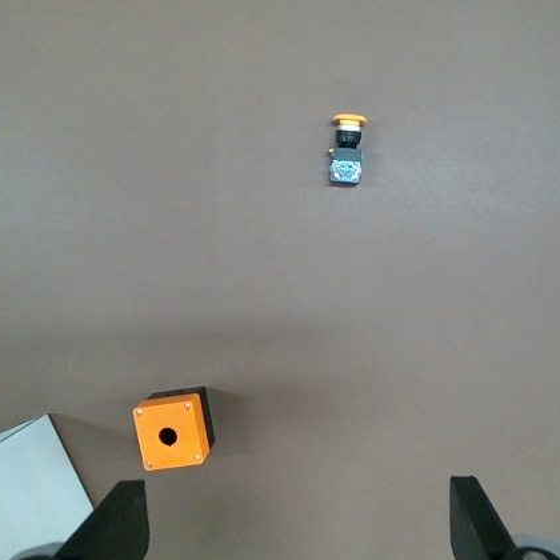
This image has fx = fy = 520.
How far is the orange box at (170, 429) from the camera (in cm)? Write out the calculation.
True size: about 8.5 cm
Edge pixels: (137, 436), (210, 422)
Size in the image = sqrt((210 - 137)^2 + (436 - 422)^2) = 74 px
Distance = focal length * true size / size in the image = 520 * 8.5 / 74 = 59.7 cm
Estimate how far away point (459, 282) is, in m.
0.639
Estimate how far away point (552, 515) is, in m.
0.676
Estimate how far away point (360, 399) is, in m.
0.660
